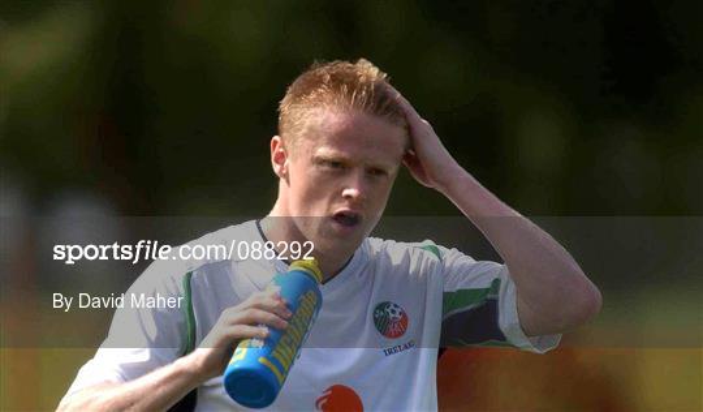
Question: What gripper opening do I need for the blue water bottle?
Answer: 0.07 m

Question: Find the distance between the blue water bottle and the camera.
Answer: 2.20 m

